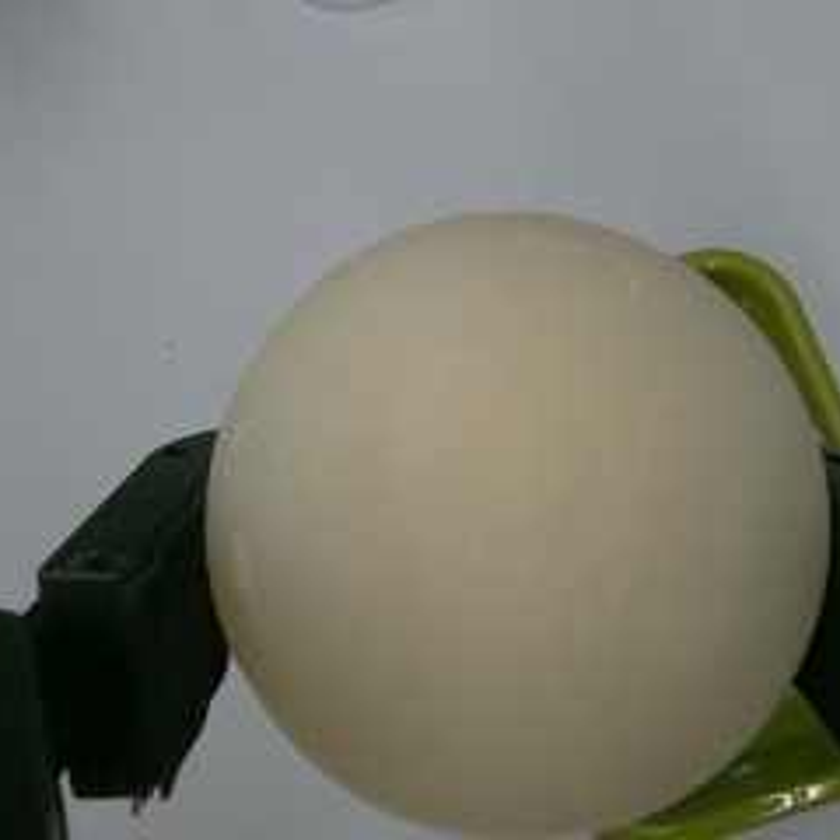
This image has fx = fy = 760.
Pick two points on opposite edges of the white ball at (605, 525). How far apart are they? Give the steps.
True size ≈ 6.1 cm
Edges: (208, 525), (827, 525)
Apparent size = 827 - 208 = 619 px
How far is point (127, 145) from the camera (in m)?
0.254
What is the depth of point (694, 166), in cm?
24.3
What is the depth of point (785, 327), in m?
0.191
